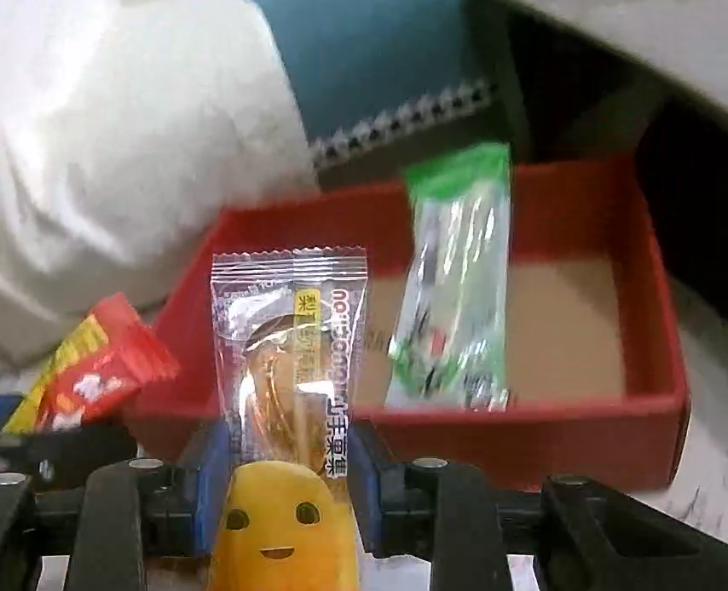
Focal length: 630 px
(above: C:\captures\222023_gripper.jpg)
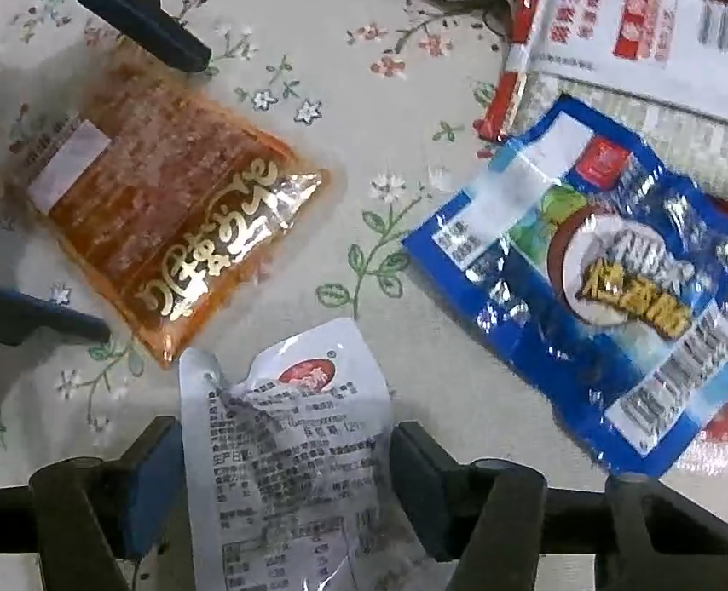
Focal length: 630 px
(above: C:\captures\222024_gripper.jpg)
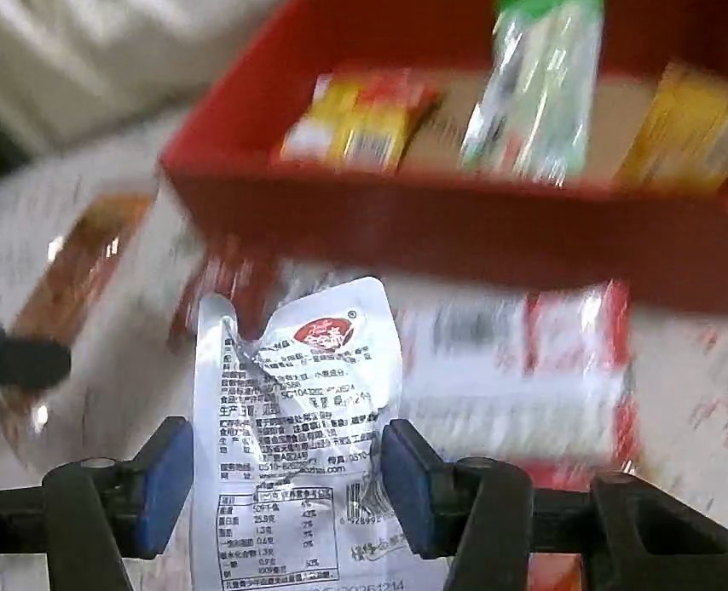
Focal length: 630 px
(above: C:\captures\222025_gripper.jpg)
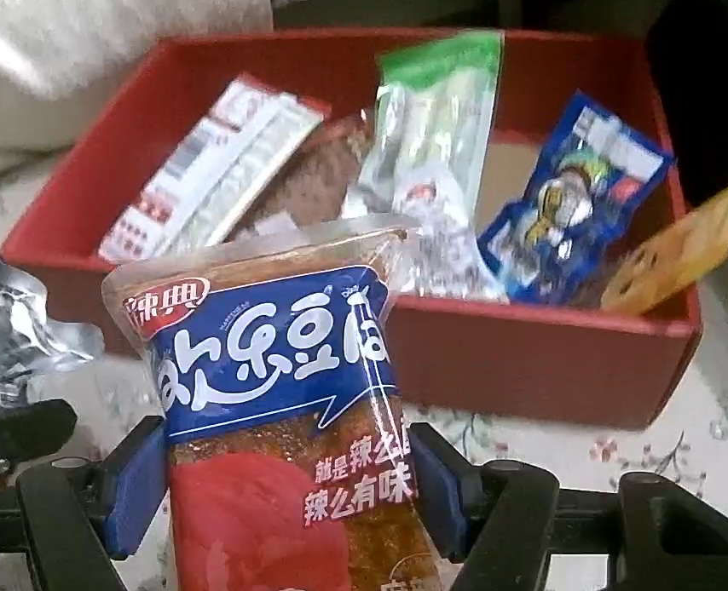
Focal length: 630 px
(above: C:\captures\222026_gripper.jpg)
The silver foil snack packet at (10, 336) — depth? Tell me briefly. 17.0 cm.
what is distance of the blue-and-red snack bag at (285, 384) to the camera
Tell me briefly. 13.3 cm.
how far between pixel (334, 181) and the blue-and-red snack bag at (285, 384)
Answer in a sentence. I get 20.0 cm.
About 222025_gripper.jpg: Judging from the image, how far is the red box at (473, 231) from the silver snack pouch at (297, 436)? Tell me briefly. Best guess: 14.8 cm.
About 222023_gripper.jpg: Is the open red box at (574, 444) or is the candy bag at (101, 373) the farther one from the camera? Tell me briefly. Farther: the open red box
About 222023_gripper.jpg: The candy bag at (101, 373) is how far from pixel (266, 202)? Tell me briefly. Straight line: 27.3 cm.
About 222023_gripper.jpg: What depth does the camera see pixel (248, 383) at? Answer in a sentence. I'd say 14.7 cm.
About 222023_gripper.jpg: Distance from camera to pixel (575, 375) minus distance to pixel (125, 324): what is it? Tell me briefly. Roughly 13.1 cm farther from the camera.
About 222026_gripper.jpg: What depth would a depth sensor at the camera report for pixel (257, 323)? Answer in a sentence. The camera is 13.8 cm from pixel (257, 323).
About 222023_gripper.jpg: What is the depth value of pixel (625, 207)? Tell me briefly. Estimated at 36.2 cm.
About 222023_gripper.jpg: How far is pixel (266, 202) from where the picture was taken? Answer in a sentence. The depth is 44.8 cm.
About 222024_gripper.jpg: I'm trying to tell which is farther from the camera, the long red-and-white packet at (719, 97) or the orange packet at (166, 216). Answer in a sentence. That would be the orange packet.
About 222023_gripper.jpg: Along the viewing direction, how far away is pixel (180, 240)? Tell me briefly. Maybe 44.0 cm.
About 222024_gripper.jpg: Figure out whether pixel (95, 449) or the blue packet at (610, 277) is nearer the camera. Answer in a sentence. The blue packet at (610, 277) is closer to the camera.
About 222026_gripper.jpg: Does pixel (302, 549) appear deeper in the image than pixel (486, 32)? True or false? False.
